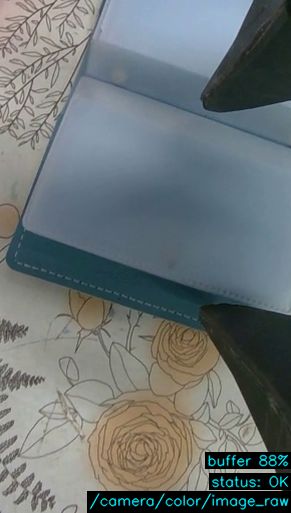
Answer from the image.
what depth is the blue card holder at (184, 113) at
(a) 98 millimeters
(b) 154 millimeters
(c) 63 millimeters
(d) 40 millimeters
b
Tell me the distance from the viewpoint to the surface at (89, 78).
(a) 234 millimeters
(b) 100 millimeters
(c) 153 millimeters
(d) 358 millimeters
c
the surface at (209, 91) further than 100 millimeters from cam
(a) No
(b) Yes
b
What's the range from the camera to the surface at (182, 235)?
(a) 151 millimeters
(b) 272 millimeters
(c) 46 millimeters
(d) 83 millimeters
a
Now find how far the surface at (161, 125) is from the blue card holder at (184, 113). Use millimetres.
11 millimeters.
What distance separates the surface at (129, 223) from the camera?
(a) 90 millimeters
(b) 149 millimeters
b
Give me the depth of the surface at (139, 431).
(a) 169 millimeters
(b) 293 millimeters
a
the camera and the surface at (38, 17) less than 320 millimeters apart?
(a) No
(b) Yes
b
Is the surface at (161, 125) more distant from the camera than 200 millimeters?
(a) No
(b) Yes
a
